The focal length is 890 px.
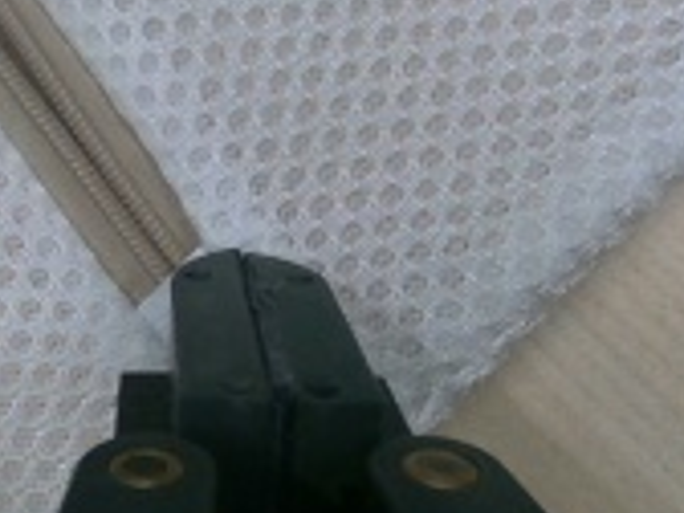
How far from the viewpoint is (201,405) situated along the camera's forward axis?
0.232ft

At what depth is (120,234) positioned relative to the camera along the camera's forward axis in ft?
0.338

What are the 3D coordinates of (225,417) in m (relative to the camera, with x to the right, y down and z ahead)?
(-0.009, 0.013, 0.071)

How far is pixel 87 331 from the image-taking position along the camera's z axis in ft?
0.327

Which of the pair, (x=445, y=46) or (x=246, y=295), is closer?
(x=246, y=295)

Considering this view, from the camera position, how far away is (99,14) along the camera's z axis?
118 mm

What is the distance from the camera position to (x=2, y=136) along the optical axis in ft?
0.376

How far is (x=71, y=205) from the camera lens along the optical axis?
4.41 inches

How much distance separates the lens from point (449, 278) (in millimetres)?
102

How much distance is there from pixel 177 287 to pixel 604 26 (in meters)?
0.065

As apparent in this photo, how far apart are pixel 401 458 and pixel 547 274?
0.051 m

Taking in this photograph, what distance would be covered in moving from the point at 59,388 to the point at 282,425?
0.039m

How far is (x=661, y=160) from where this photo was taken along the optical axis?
117 mm

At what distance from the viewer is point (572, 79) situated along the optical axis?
11.7cm

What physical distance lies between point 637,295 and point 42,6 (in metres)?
0.086

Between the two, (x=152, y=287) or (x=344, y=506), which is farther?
(x=152, y=287)

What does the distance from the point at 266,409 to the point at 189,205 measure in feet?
0.126

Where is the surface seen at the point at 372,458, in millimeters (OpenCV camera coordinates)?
(2, 15, 69)

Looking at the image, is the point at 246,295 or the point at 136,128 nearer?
the point at 246,295

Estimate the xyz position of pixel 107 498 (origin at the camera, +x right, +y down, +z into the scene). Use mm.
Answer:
(-16, 17, 59)

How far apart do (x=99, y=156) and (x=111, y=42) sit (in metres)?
0.016
